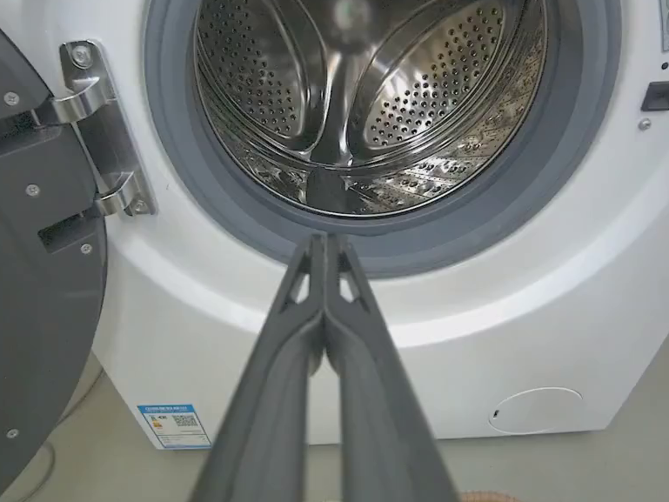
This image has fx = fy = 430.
The estimated depth of the washing machine at <198, 311> from the camera is 41.6 cm.
A string stretched from the washing machine at <198, 311> to the point at <70, 143> would measure 19.7 cm.
The additional distance from the camera to the point at <604, 286>, beyond the point at <70, 143>, is 12.2 cm.
As far as I can tell, the point at <130, 487> is 59.3 cm from the camera.
In this image, the point at <431, 17> is behind the point at <610, 280> by roughly 21.3 cm.
